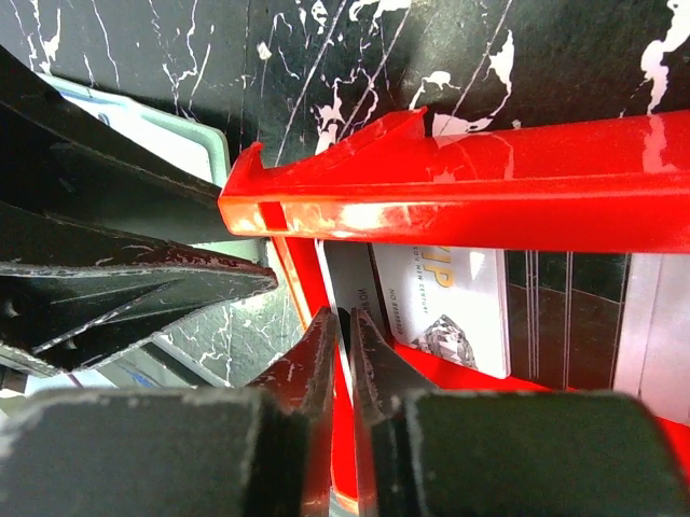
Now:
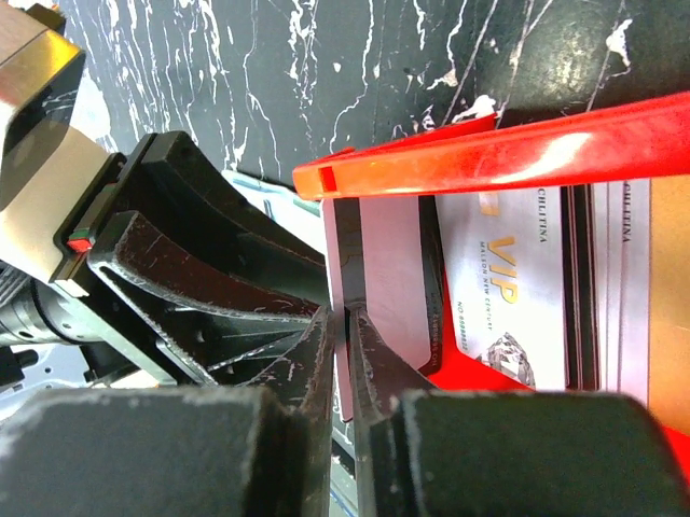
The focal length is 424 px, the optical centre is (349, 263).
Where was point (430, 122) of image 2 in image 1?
[322, 10]
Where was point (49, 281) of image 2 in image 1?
out of view
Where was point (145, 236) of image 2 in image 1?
out of view
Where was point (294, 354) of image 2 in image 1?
on the gripper
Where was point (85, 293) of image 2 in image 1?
out of view
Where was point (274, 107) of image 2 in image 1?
out of view
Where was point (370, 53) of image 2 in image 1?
out of view
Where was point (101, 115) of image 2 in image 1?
out of view
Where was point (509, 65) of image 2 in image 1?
out of view
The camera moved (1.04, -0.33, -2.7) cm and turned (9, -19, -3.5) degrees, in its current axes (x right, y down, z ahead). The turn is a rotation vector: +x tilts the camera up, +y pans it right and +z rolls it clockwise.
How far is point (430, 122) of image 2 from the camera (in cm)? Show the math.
Match in image 1: (322, 10)
Lens distortion: small
Without the rotation = (322, 10) rotated by (-9, 19, 3.5) degrees = (475, 89)
Disparity in x = 475 - 430 = 45 px
Pixels from centre = 475 - 349 = 126 px
Depth = (focal length * move right - pixels from centre * move ahead) / disparity = (424 * 1.04 - 126 * (-2.7)) / 45 = (440.96 - (-340.2)) / 45 = 781.16 / 45 = 17.4 cm
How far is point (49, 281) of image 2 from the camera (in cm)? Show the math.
Match in image 1: out of view, so can't triangulate
Depth by eye: about 13.6 cm
